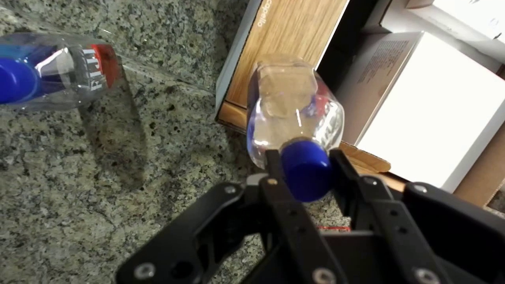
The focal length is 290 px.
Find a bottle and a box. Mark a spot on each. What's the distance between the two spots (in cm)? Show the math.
Bottle: pixel (60, 69), depth ≈ 22.9 cm
Box: pixel (421, 98), depth ≈ 30.6 cm
Gap in the image plane ≈ 33.0 cm
Depth gap = 30.6 - 22.9 = 7.7 cm
Distance = sqrt(gap in the image plane^2 + depth gap^2) = sqrt(33.0^2 + 7.7^2) = 33.9 cm
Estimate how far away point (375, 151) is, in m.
0.32
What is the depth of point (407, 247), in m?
0.08
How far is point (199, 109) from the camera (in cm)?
38.8
